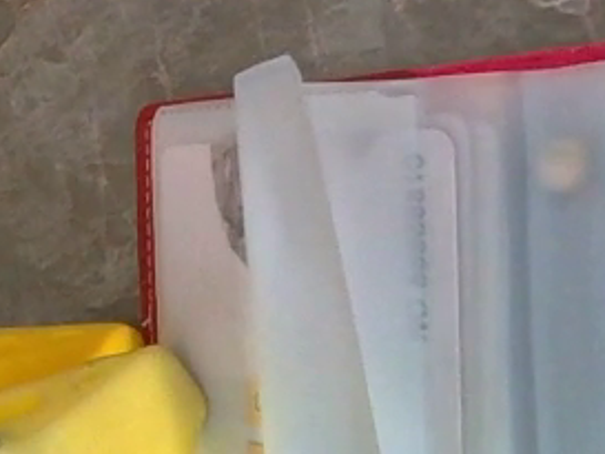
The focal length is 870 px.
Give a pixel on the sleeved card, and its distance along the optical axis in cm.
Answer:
(209, 242), 14.2 cm

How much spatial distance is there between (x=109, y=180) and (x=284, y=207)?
0.186 ft

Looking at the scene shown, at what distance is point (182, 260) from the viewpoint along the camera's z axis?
14.6 cm

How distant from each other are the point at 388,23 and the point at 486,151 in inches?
1.10

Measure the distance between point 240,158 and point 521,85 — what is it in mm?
42

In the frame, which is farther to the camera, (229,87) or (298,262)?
(229,87)

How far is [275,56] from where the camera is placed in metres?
0.142

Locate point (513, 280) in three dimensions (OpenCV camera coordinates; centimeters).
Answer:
(2.6, 0.6, 11.0)

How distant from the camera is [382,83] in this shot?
0.411 feet

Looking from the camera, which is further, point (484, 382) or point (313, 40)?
point (313, 40)

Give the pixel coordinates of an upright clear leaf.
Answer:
(282, 242)

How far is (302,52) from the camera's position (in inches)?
5.44

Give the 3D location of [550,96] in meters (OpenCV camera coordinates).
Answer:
(0.030, -0.016, 0.107)

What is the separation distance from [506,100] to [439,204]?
1.6 cm

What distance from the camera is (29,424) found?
0.388 ft

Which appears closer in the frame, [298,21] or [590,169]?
[590,169]

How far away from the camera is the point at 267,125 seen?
0.127 meters

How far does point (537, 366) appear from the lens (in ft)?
0.359

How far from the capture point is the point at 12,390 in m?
0.131
